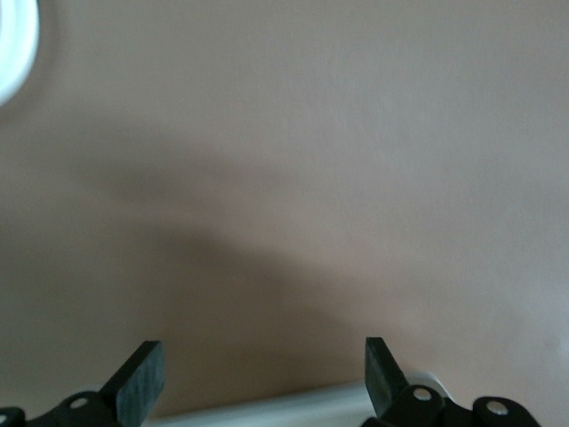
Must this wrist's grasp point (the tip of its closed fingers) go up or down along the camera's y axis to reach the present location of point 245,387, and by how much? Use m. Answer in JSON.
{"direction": "down", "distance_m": 0.099}

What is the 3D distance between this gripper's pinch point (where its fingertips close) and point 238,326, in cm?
15.2

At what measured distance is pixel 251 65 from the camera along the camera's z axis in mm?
254

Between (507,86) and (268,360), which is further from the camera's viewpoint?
(268,360)

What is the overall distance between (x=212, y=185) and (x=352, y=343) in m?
0.192

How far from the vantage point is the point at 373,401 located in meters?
0.135

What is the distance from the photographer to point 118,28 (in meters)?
0.242

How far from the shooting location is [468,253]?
0.305 meters

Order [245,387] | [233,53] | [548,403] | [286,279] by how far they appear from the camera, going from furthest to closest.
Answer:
[548,403] → [245,387] → [286,279] → [233,53]

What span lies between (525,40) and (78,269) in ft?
1.314

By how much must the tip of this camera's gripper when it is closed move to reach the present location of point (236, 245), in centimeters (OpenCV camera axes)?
(-3.2, -3.9, 12.4)

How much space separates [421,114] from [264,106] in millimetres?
124

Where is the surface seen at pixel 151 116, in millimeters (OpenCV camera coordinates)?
(-102, -76, 258)

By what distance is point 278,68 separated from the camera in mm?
256

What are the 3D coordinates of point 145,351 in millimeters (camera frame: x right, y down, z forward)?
(-57, 54, 138)

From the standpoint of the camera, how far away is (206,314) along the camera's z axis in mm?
303

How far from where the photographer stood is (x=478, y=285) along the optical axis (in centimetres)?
31.3

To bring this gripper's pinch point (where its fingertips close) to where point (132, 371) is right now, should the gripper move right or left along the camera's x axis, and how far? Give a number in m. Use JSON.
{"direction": "left", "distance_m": 0.045}

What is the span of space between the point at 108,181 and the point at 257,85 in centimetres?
13.7

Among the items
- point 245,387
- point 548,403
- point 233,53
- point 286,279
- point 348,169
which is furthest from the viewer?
point 548,403

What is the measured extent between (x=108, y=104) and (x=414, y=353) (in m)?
0.340

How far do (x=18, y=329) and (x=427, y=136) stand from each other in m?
0.381

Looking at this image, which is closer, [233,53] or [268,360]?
[233,53]

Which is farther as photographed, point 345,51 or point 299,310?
point 299,310

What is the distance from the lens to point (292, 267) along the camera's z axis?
0.975ft

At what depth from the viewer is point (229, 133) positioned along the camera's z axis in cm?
26.5

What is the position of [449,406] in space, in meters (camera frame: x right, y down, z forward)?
(0.049, 0.057, 0.103)
